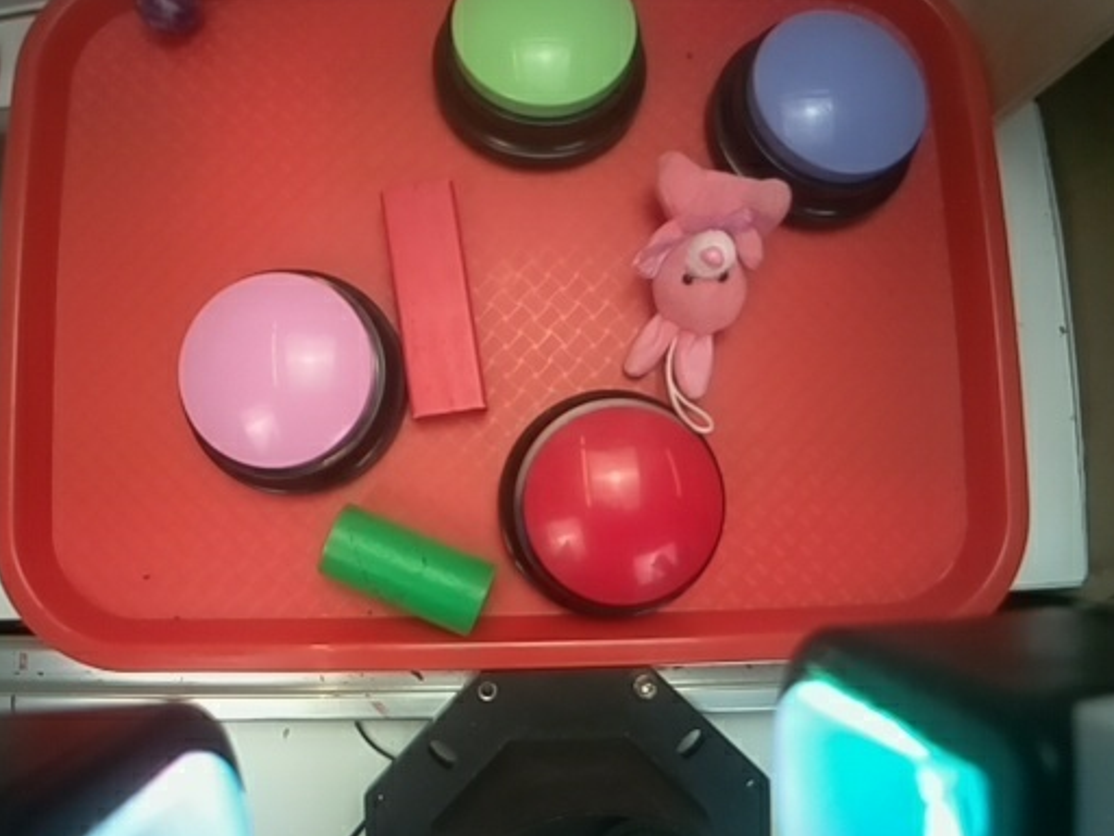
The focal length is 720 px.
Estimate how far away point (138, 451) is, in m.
0.291
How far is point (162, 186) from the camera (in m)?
0.297
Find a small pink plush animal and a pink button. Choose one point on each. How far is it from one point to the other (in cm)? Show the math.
Small pink plush animal: pixel (697, 257), depth: about 25.9 cm
Pink button: pixel (277, 362), depth: about 26.3 cm
Difference in the image plane: about 15.8 cm
Depth difference = 26.3 - 25.9 = 0.4 cm
Total distance = sqrt(difference in the image plane^2 + depth difference^2) = sqrt(15.8^2 + 0.4^2) = 15.8 cm
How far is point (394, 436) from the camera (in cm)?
28.9
